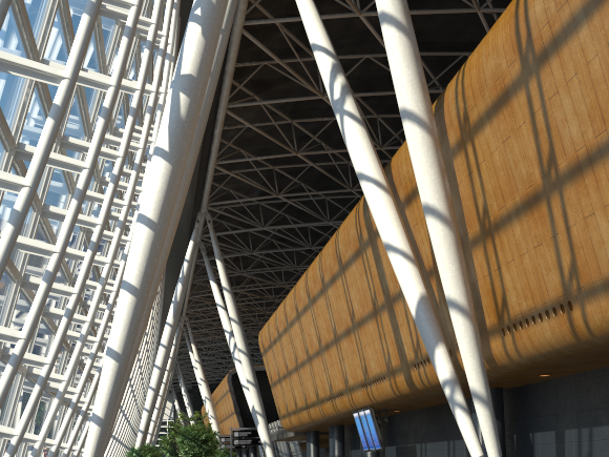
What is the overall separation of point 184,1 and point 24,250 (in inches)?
643

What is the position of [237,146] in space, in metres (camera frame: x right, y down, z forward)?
(-3.21, -3.90, 46.38)

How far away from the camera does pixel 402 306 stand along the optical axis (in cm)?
2143

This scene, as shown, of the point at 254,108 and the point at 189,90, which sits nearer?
the point at 189,90

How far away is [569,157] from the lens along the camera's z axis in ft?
41.6

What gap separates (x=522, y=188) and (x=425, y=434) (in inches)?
564

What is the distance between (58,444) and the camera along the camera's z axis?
60.8 ft

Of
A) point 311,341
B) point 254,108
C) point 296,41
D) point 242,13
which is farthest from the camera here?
point 254,108

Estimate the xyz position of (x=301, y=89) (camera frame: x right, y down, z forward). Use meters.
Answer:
(-0.07, -5.80, 40.65)

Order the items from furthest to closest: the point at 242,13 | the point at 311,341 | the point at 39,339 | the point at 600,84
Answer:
the point at 311,341
the point at 242,13
the point at 39,339
the point at 600,84

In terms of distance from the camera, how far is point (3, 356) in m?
13.7

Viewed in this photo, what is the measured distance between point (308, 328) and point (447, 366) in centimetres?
1484

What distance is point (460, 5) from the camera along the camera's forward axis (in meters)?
34.7

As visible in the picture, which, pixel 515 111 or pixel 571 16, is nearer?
pixel 571 16

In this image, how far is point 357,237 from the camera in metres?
23.9

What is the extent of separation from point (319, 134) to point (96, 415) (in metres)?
32.2

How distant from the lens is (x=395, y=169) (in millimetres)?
20024

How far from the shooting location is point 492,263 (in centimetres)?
1589

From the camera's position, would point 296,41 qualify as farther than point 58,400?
Yes

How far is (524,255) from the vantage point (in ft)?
48.0

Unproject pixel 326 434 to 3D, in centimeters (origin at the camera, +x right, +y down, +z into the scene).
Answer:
(104, 1013, 4492)

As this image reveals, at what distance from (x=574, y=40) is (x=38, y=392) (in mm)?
8881

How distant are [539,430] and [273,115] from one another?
87.3 feet
